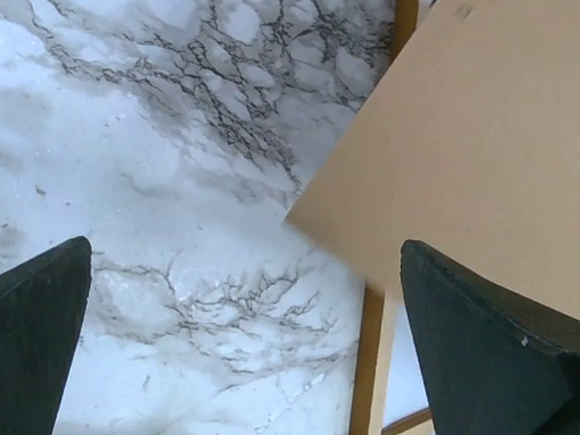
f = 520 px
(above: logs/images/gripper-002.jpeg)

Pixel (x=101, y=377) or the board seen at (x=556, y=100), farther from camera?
pixel (x=101, y=377)
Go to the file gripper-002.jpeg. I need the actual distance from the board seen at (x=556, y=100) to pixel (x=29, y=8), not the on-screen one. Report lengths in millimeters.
220mm
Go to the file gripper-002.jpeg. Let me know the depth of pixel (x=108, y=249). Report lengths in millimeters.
271mm
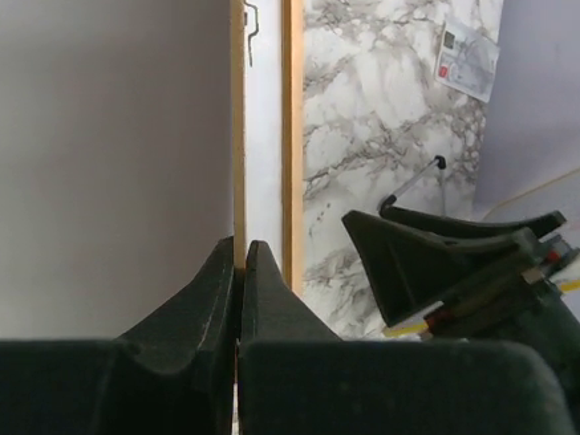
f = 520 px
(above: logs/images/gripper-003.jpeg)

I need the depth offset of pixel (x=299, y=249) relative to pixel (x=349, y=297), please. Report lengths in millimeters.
-123mm
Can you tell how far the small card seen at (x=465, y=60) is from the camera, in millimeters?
698mm
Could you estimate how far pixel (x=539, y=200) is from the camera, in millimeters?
780mm
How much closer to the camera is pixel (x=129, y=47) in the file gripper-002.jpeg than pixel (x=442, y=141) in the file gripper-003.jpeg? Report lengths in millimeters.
453mm
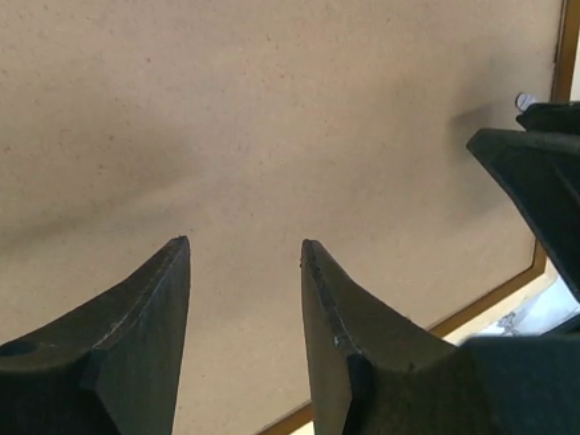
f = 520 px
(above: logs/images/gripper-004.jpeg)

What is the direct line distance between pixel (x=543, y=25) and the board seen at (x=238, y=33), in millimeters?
160mm
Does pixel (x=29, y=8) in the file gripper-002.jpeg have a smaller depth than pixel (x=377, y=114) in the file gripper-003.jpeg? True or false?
true
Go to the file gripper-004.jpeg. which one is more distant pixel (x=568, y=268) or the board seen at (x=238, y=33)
pixel (x=568, y=268)
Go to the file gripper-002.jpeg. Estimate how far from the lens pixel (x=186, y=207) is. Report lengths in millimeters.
292mm
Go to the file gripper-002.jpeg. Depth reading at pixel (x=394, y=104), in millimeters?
199mm
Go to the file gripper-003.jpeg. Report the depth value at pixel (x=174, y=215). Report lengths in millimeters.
396mm
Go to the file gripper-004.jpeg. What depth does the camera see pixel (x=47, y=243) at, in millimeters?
159mm
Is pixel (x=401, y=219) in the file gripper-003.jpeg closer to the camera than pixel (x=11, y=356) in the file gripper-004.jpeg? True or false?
false
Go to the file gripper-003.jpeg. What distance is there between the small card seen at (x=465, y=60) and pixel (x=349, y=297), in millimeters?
358mm
